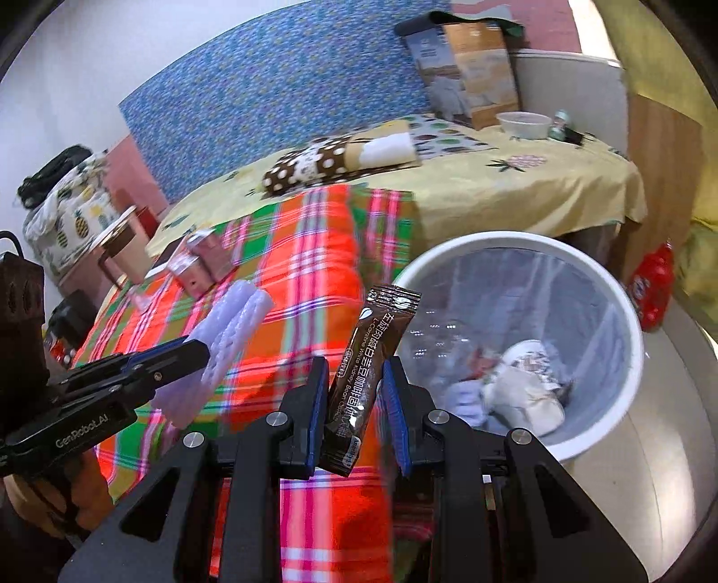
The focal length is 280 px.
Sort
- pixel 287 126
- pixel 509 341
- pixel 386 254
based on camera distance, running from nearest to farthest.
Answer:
pixel 509 341 < pixel 386 254 < pixel 287 126

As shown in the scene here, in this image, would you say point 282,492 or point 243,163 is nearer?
point 282,492

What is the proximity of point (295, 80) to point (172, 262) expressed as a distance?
1251 millimetres

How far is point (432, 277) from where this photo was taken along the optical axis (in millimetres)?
281

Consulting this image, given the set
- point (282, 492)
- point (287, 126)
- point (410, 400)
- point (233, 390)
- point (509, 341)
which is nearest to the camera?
point (410, 400)

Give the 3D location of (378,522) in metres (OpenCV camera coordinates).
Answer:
(0.016, 0.136, 0.127)

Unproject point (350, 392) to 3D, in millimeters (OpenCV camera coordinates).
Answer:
(0, 40, 112)

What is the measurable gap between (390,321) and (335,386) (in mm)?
39

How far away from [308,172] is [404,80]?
0.92 meters

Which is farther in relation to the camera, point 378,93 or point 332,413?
point 378,93

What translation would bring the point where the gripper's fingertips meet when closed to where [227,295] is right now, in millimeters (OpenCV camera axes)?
(-82, -39, 40)

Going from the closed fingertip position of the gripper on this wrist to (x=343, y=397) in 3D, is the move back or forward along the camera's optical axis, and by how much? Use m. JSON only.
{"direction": "back", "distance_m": 0.018}

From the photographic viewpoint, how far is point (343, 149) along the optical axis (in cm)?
70.7

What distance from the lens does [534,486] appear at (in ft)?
0.15

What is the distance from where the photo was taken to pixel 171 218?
114.0cm

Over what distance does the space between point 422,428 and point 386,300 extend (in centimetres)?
6.9

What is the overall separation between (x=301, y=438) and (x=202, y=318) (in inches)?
11.63

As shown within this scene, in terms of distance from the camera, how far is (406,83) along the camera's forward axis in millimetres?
1091

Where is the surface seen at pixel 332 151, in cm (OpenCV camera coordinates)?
(-5.5, -42.3, 71.7)

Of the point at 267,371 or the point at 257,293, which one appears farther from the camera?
the point at 267,371

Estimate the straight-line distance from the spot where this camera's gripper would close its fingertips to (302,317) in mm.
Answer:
140

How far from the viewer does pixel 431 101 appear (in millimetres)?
1099

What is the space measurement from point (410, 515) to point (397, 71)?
1.61 m

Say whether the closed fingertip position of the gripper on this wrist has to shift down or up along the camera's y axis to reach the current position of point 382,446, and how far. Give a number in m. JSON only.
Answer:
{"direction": "down", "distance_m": 0.068}

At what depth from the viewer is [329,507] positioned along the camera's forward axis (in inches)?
5.22

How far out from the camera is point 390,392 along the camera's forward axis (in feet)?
0.32

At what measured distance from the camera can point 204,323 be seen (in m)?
0.16
